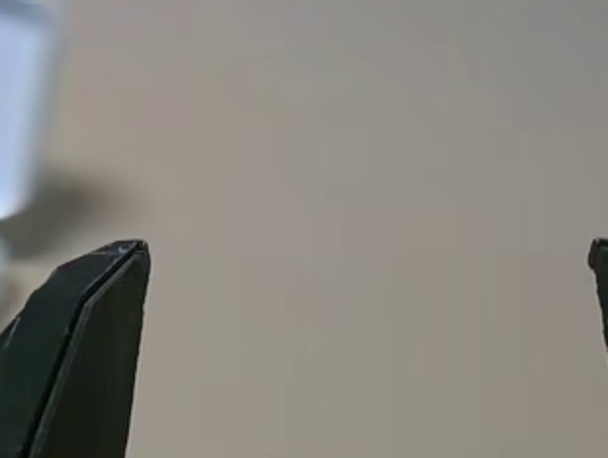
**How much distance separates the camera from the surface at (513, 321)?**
It's about 31.5 centimetres away.

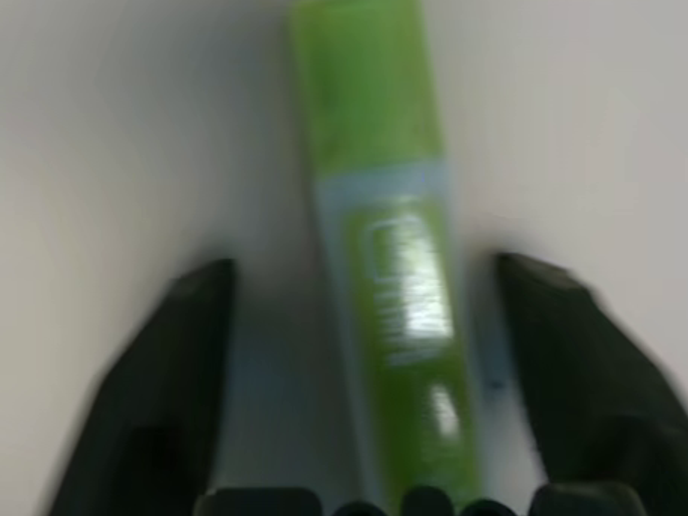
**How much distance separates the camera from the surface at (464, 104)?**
It's about 12.0 centimetres away.

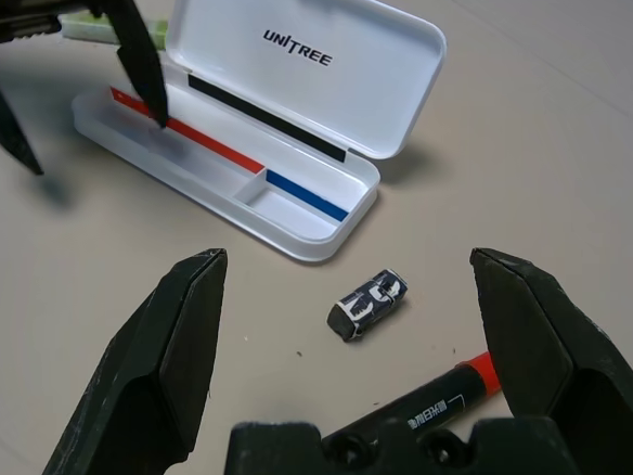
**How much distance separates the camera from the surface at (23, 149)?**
It's about 21.0 centimetres away.

